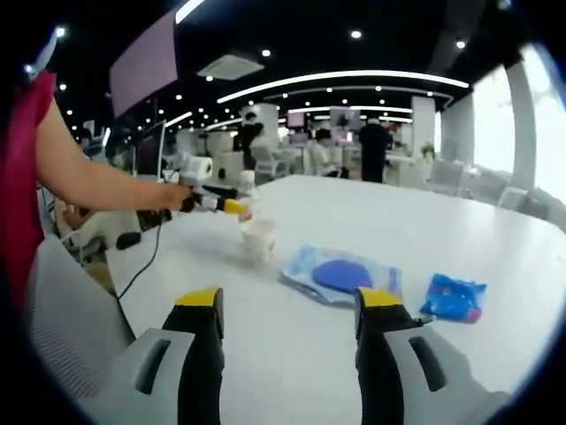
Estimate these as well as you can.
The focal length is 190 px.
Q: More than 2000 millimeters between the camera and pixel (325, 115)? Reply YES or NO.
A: YES
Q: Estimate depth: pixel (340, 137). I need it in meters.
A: 3.219 meters
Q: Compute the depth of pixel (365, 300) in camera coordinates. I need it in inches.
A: 3.4 inches
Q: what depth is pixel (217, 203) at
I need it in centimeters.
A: 38.1 centimeters
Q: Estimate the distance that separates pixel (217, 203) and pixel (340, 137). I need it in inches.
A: 131.1 inches
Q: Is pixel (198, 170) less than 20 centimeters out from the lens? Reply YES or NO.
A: NO
